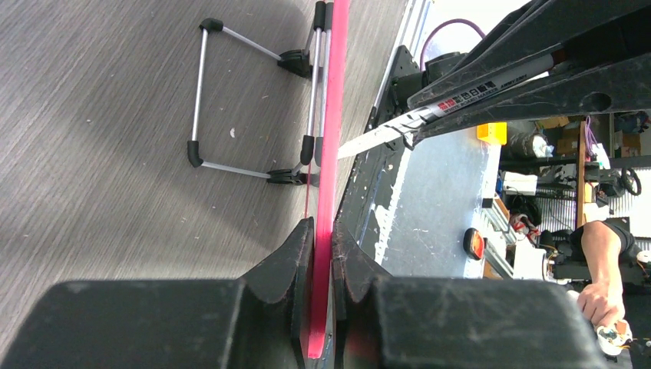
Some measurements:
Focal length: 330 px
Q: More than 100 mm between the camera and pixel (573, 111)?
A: Yes.
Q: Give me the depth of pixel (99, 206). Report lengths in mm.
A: 269 mm.
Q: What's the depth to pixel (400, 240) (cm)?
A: 59.2 cm.
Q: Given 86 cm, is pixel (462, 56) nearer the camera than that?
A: Yes.
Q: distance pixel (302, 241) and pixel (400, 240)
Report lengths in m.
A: 0.505 m.
